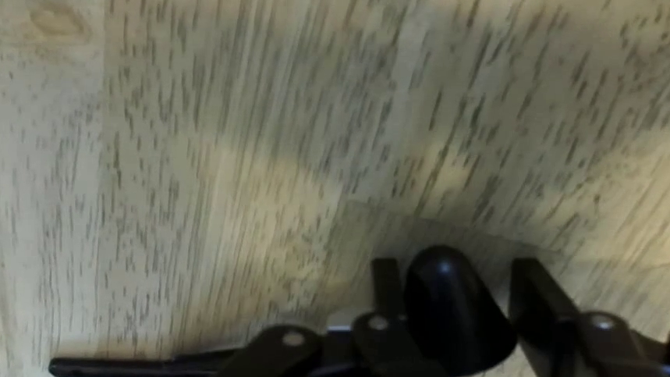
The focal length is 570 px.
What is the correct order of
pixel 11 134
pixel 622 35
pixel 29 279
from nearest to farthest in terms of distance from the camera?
1. pixel 622 35
2. pixel 11 134
3. pixel 29 279

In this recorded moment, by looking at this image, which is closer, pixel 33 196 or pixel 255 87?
pixel 255 87

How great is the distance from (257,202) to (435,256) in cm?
5.1

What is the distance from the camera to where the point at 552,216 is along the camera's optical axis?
155mm

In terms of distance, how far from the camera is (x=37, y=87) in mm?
142

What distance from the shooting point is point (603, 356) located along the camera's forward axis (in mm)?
105

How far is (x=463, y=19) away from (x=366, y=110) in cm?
3.0

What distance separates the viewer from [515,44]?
130mm

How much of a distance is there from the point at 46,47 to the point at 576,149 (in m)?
0.129

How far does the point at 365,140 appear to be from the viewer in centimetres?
14.5

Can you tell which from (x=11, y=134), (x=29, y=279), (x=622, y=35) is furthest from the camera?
(x=29, y=279)

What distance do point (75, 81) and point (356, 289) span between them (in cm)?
9.3

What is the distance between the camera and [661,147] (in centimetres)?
14.2

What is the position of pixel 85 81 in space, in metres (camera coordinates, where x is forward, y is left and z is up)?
(0.140, 0.059, 0.025)

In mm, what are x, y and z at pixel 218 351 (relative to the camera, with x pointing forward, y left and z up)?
(190, 39, -55)

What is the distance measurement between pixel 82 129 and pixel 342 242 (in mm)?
74

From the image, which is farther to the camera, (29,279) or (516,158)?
(29,279)

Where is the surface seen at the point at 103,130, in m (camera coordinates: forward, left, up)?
(0.147, 0.058, 0.014)

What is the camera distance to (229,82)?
5.44 inches

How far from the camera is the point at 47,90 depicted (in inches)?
5.57

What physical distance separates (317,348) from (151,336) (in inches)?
3.58

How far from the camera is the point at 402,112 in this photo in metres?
0.140

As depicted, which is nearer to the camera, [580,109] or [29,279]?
[580,109]
